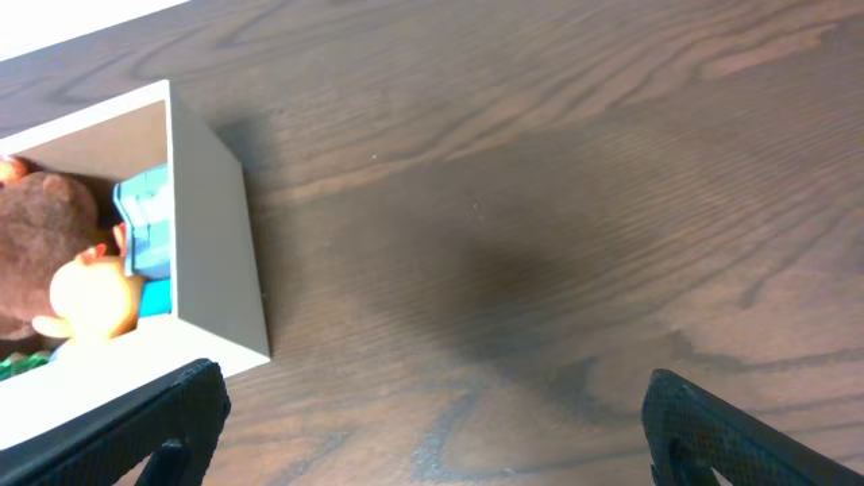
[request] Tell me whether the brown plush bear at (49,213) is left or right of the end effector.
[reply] left
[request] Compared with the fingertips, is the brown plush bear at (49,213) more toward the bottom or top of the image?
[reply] top
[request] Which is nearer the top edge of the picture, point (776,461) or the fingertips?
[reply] the fingertips
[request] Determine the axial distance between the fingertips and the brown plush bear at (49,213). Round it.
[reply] about 20 cm
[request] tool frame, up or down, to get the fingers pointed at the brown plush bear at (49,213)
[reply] down
